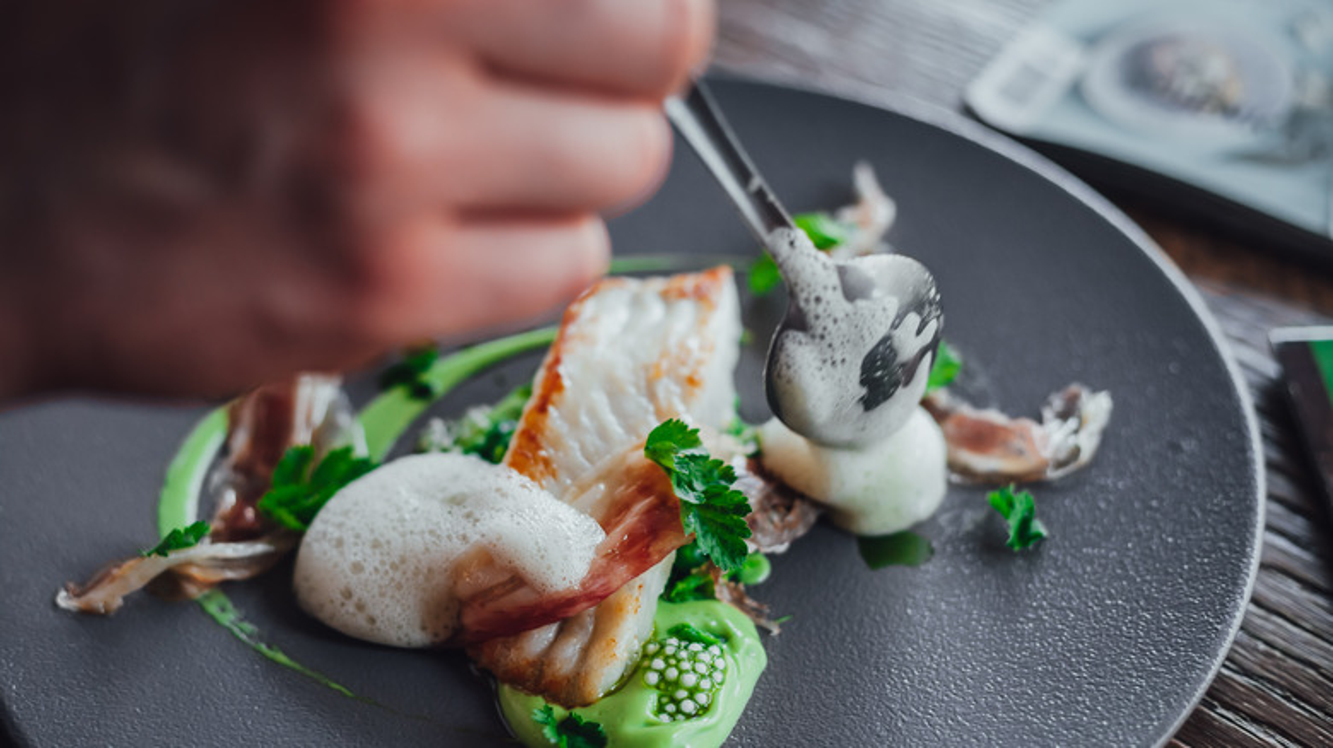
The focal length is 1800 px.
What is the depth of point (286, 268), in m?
0.24
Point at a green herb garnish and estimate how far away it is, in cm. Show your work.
Location: (703, 492)
Opposite edges: (663, 422), (740, 564)
Span in pixels = √((740 − 663)² + (564 − 422)²) = 162 px
Real span ≈ 3.1 cm
Depth = focal length × real span / span in pixels = 1800 × 3.1 / 162 = 34.4 cm
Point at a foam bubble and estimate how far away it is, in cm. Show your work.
Location: (428, 540)
Opposite edges: (294, 578), (588, 516)
Span in pixels = √((588 − 294)² + (578 − 516)²) = 300 px
Real span ≈ 5.9 cm
Depth = focal length × real span / span in pixels = 1800 × 5.9 / 300 = 35.4 cm
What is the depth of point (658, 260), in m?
0.44
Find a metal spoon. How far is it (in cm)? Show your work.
Location: (829, 308)
Opposite edges: (692, 89), (898, 427)
Span in pixels = √((898 − 692)² + (427 − 89)²) = 396 px
Real span ≈ 7.9 cm
Depth = focal length × real span / span in pixels = 1800 × 7.9 / 396 = 35.9 cm
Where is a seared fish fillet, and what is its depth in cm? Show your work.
Location: (593, 436)
Opposite edges: (546, 695), (662, 279)
Span in pixels = √((662 − 546)² + (695 − 279)²) = 432 px
Real span ≈ 9.2 cm
Depth = focal length × real span / span in pixels = 1800 × 9.2 / 432 = 38.3 cm
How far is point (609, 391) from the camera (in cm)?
38.5
